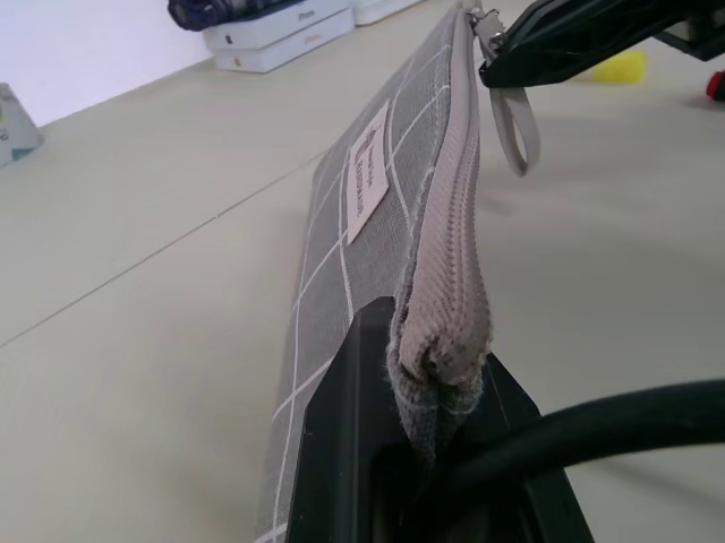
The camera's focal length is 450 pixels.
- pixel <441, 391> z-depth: 6.1 centimetres
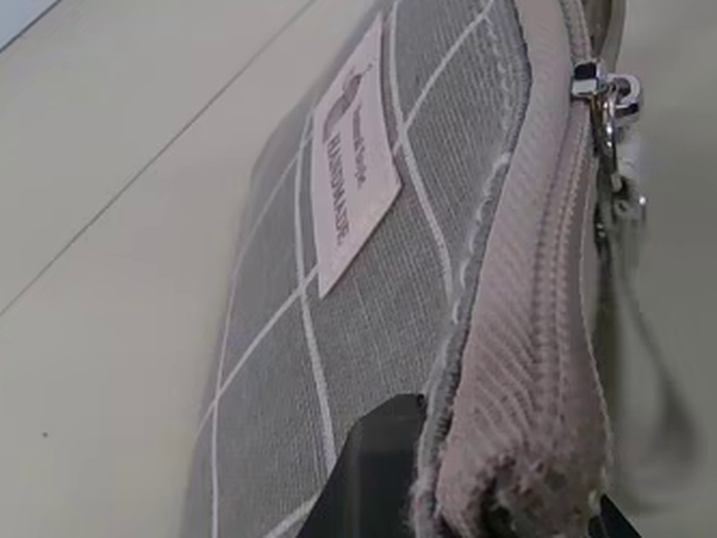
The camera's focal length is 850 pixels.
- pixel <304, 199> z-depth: 17.3 centimetres
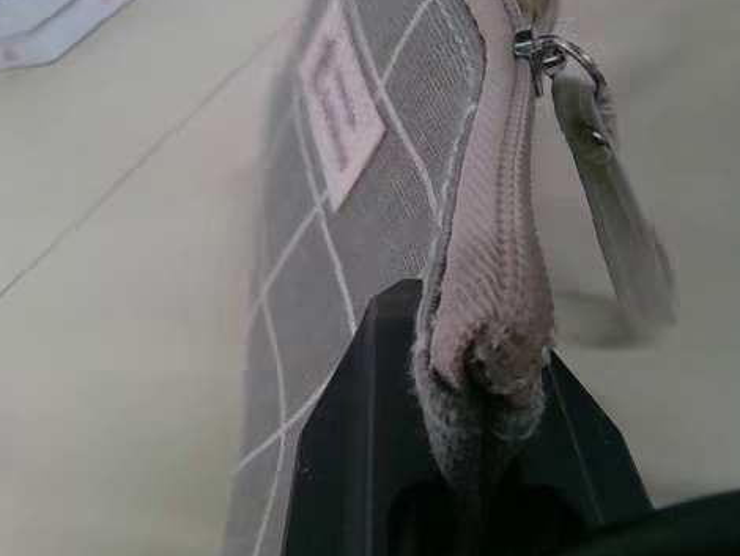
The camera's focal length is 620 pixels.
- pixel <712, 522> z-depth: 5.0 centimetres
